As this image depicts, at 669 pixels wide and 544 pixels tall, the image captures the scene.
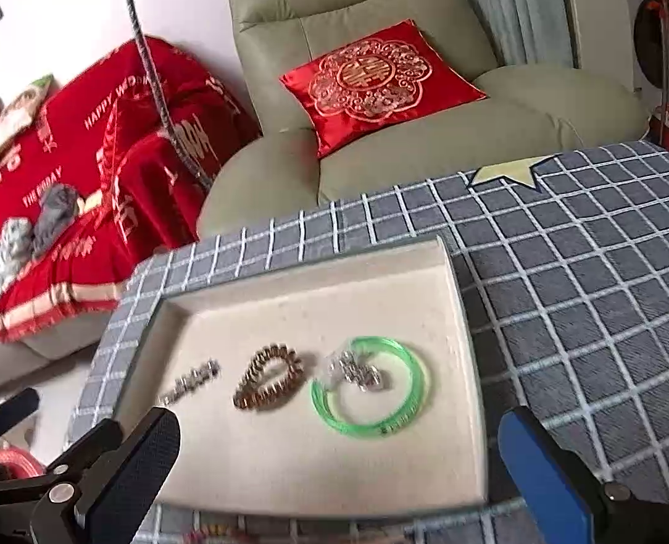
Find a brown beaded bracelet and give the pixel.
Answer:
(271, 379)

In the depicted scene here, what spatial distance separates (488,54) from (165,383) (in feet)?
4.047

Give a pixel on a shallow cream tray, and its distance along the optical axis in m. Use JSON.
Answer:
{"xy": [324, 475], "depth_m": 0.216}

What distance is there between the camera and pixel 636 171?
324 millimetres

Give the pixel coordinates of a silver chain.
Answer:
(191, 379)

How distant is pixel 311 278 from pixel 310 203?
13.35 inches

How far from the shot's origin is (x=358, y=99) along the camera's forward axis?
31.93 inches

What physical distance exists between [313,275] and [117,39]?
1699 millimetres

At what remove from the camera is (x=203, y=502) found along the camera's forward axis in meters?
0.224

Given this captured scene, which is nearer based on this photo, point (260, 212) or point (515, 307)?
point (515, 307)

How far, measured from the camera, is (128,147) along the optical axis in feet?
2.982

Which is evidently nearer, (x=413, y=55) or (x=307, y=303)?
(x=307, y=303)

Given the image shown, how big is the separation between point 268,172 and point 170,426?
707mm

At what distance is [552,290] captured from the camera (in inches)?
10.31

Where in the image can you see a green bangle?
[371, 386]

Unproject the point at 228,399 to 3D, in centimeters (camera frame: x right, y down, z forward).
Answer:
(-8.5, 10.1, 28.4)

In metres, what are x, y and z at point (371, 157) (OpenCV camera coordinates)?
(0.071, -0.223, 0.716)

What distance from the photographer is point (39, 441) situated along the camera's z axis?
109.0cm

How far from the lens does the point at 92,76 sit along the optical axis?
3.838ft

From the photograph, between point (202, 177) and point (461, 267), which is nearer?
point (461, 267)

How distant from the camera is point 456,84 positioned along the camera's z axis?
0.786m

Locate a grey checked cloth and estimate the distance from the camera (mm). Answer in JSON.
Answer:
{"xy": [626, 314], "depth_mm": 220}
